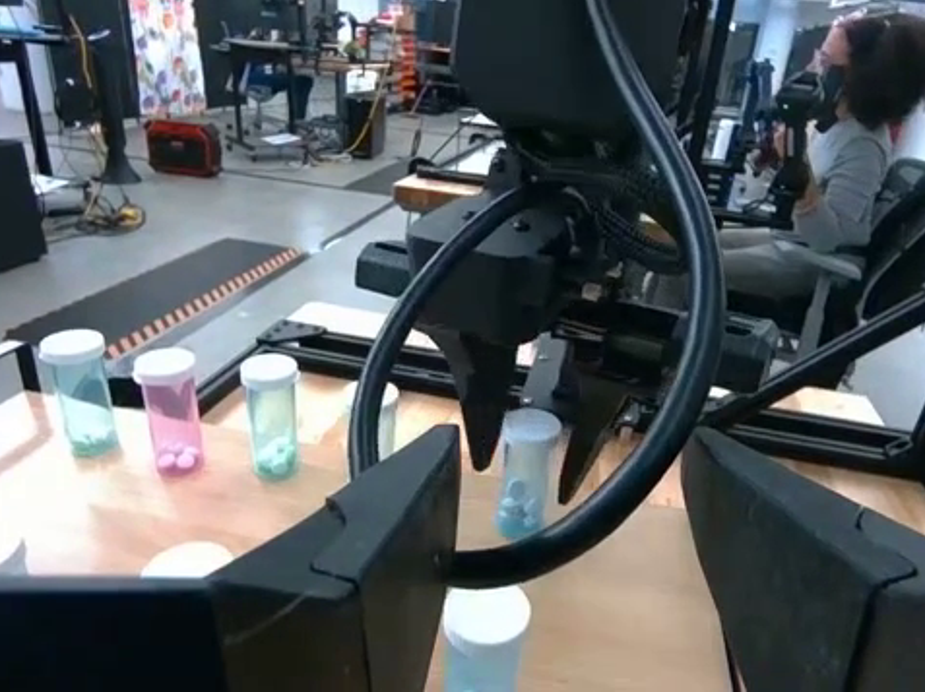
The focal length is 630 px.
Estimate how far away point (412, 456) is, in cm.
8.9
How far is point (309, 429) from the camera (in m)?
0.62
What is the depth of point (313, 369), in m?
0.72
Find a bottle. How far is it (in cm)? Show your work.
Location: (70, 349)
Opposite edges: (69, 330), (86, 456)
Apparent size = sqrt((86 - 69)**2 + (456 - 330)**2) = 127 px
Real size ~ 6.7 cm
Depth = focal length * real size / apparent size = 630 * 6.7 / 127 = 33.2 cm
